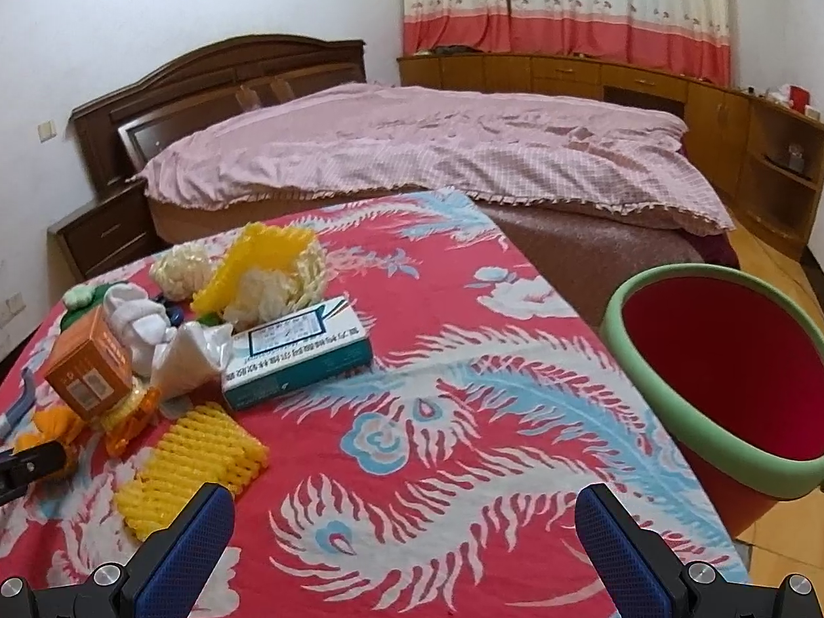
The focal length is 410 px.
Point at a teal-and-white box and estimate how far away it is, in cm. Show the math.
Location: (296, 357)
Endpoints: (220, 377), (363, 326)
Apparent span = √((363 − 220)² + (377 − 326)²) = 152 px
Actual span ≈ 8.8 cm
Depth = focal length × actual span / apparent span = 410 × 8.8 / 152 = 23.7 cm
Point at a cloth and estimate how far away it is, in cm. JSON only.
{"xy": [417, 380], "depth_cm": 22.4}
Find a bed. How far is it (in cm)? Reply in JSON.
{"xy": [417, 142], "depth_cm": 86.9}
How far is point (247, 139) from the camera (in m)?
1.364
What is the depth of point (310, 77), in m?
2.045
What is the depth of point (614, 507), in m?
0.092
